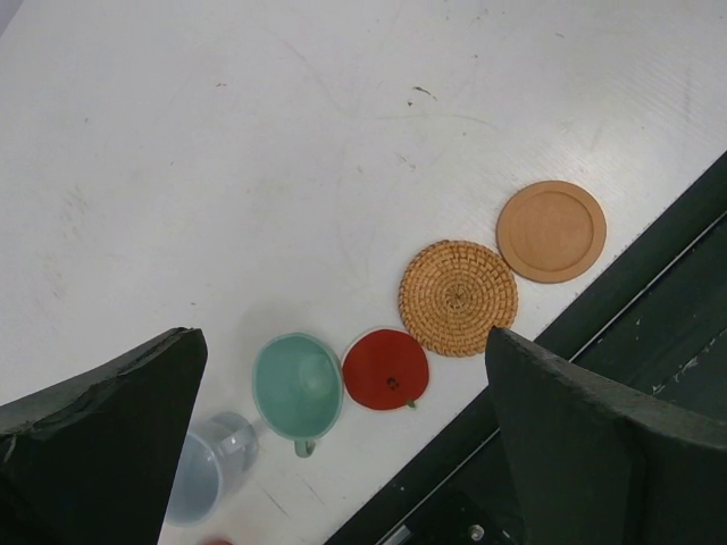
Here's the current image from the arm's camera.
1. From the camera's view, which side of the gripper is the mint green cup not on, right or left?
Right
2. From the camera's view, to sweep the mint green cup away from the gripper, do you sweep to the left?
Yes
